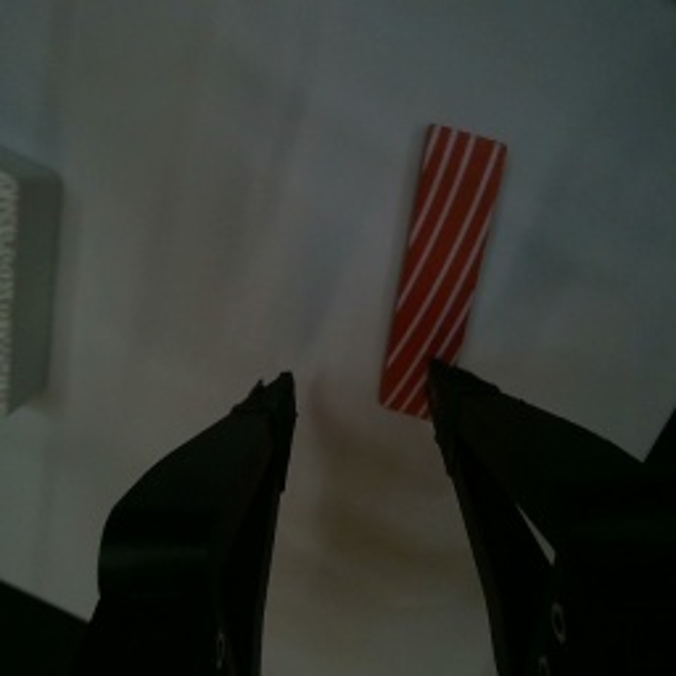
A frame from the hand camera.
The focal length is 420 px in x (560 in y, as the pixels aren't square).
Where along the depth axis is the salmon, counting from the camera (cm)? 14.4 cm
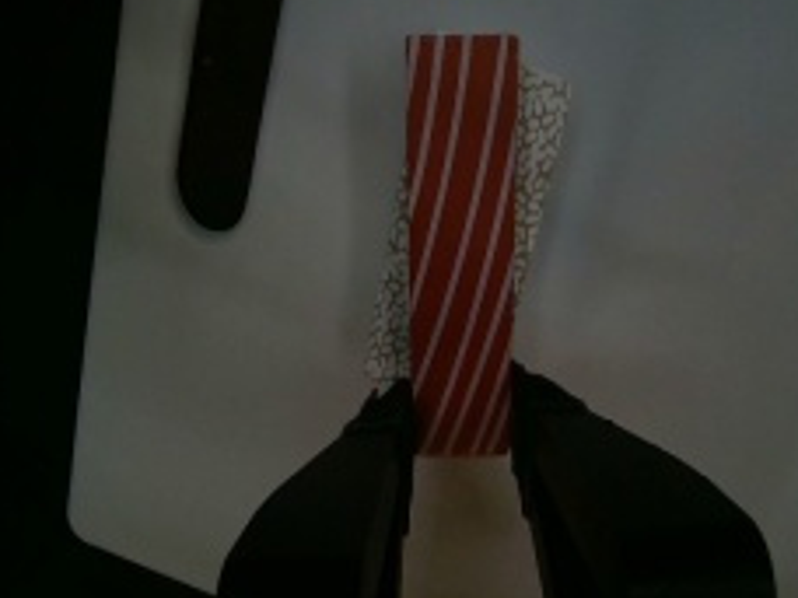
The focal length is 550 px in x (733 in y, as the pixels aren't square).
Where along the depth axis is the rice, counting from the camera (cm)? 14.3 cm
